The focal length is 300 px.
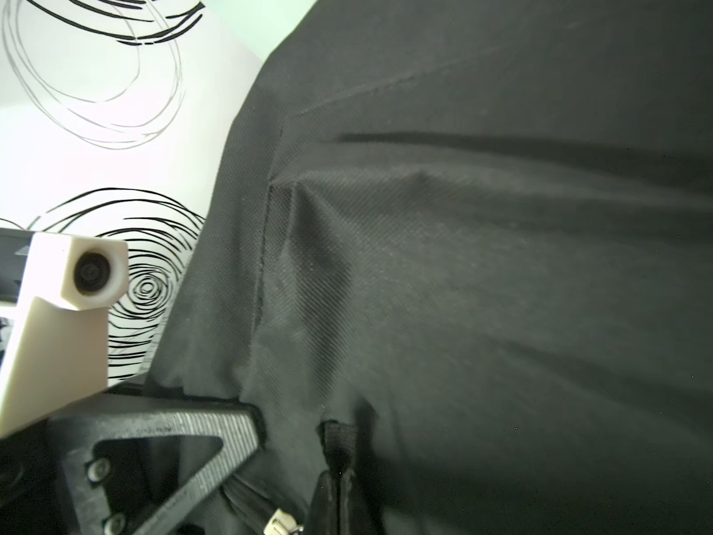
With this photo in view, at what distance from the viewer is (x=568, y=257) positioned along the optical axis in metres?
0.069

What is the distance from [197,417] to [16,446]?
0.062 meters

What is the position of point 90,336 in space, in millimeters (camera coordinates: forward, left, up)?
(137, 128, -31)

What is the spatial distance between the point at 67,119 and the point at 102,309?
38.1cm

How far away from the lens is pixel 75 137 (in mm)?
371

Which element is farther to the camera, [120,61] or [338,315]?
[120,61]

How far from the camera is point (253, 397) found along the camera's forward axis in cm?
12.3

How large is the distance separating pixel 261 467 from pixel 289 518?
20mm

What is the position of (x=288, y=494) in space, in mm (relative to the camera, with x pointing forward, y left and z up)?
(114, 27, -82)

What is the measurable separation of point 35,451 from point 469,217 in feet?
0.560

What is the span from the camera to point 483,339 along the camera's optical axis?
77mm

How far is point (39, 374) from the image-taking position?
0.117 meters

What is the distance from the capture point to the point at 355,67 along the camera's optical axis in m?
0.104

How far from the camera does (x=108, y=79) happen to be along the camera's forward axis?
1.244ft

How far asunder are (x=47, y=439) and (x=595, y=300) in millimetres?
187

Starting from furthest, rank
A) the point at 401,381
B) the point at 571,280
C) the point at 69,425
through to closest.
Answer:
the point at 69,425, the point at 401,381, the point at 571,280

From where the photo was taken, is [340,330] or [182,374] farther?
[182,374]

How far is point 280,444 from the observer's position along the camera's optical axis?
4.68 inches

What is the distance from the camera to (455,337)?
0.080 meters

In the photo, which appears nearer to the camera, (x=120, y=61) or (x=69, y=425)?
(x=69, y=425)

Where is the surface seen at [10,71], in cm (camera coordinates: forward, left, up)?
(32.5, 40.1, 21.2)

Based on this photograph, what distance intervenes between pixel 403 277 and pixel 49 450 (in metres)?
0.150

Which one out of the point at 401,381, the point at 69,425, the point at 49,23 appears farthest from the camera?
the point at 49,23
